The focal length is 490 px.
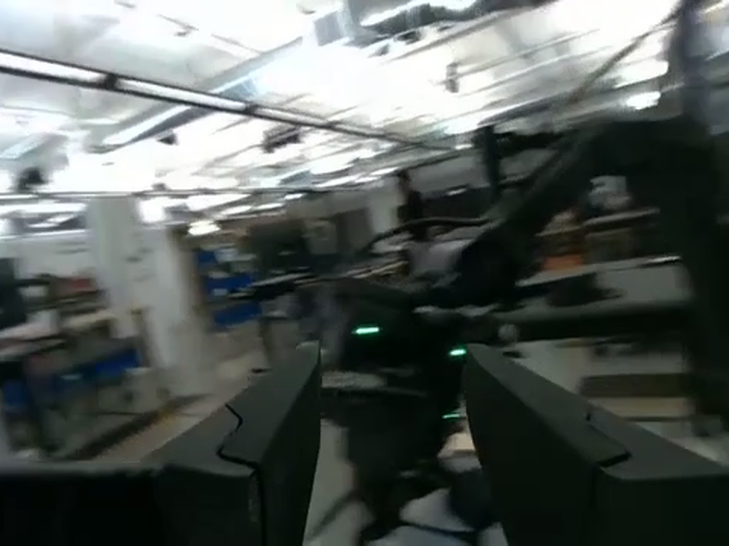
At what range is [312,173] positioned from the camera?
5.552m

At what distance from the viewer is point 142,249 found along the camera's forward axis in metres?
4.940

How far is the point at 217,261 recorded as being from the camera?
17.646 ft

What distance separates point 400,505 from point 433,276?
0.206 m

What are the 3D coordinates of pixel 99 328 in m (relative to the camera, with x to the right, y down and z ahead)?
(-2.305, 0.482, 4.173)

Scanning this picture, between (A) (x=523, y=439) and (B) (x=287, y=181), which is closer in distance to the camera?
(A) (x=523, y=439)

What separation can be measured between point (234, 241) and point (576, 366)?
3680mm

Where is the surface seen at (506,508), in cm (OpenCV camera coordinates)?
(2.4, 4.0, 8.2)

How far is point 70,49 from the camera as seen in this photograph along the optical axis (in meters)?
3.257

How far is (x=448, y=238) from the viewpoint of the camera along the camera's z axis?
1.380 feet

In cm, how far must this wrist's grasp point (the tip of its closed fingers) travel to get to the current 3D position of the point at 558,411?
4.3

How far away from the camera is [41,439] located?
115.86 inches

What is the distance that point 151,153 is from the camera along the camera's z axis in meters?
5.173

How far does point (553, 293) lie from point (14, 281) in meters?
2.906

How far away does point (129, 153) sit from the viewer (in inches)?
201.20

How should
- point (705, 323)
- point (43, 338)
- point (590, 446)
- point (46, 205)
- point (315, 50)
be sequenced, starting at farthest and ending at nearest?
point (46, 205) → point (315, 50) → point (43, 338) → point (705, 323) → point (590, 446)

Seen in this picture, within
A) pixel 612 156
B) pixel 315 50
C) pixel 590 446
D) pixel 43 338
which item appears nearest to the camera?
pixel 590 446

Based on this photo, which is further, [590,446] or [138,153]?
[138,153]

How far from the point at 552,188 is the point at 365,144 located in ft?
17.402

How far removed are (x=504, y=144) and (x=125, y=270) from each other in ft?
15.186

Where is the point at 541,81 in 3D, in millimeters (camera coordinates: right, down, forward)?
(1787, -1946, 5033)

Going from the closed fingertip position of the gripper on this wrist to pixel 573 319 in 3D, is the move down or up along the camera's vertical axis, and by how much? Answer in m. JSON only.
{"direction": "down", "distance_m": 0.067}

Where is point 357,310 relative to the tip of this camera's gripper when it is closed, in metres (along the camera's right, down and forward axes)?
(-0.012, 0.009, 0.271)

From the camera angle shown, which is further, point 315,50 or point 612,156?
point 315,50

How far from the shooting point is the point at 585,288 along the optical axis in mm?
1039

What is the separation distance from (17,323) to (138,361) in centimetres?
172.1

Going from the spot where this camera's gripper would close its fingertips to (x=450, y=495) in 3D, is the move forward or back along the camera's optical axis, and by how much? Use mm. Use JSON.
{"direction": "forward", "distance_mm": 294}
